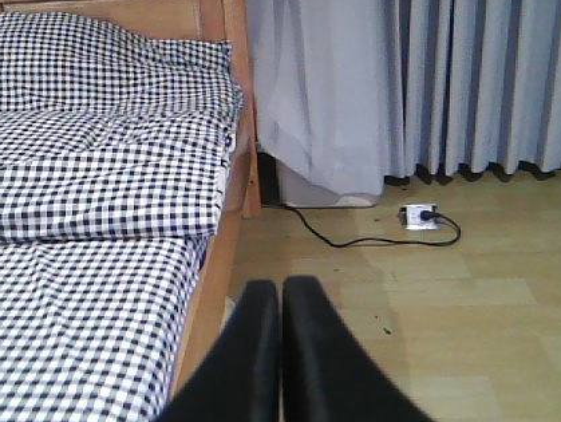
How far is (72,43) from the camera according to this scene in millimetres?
1689

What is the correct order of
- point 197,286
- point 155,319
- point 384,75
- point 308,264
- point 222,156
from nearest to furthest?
point 155,319
point 197,286
point 222,156
point 308,264
point 384,75

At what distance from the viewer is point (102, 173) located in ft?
3.68

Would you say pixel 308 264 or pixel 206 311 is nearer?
pixel 206 311

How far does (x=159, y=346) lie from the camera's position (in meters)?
0.86

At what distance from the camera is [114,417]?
2.420ft

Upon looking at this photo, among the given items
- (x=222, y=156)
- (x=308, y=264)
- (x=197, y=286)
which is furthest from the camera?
(x=308, y=264)

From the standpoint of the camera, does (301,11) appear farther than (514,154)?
No

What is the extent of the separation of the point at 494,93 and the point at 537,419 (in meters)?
1.14

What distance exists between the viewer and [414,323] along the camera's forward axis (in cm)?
161.0

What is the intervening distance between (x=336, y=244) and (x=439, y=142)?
1.790 ft

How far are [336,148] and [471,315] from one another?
2.179 feet

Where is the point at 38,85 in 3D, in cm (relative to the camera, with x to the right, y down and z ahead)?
(-59.8, -31.1, 162.1)

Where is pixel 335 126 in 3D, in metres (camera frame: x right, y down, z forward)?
(0.168, -0.258, 2.013)

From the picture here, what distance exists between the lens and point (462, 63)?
2.06m

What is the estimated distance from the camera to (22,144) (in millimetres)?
1224

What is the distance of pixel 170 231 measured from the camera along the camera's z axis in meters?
1.07

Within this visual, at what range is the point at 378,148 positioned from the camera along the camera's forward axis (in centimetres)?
203.8

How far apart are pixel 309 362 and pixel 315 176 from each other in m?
1.94

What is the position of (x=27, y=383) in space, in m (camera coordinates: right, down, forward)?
(-0.290, 0.197, 0.781)

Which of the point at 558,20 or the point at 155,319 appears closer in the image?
the point at 155,319

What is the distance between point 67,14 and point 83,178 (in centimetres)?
85.4

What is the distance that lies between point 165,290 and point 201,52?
40.85 inches
